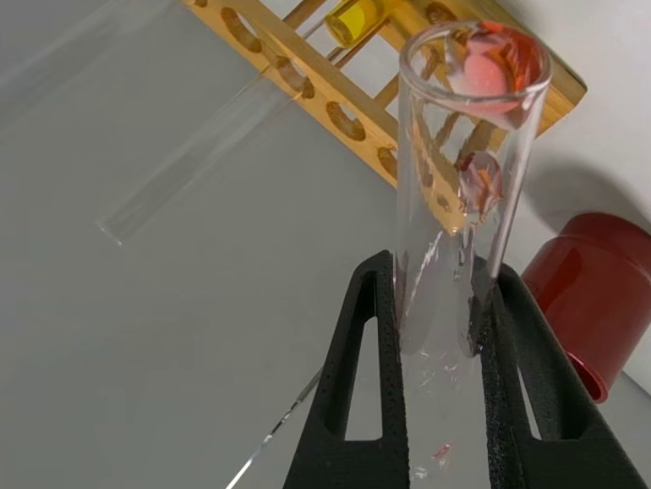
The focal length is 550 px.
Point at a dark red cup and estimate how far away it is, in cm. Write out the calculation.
Pixel: (596, 275)
Edges: (530, 264), (645, 331)
Apparent span = sqrt((645 - 530)**2 + (331 - 264)**2) = 133 px
True span ~ 7.4 cm
Depth = focal length * true span / apparent span = 550 * 7.4 / 133 = 30.6 cm
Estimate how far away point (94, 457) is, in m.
0.397
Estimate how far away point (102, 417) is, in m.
0.400
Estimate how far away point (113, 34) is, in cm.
42.1
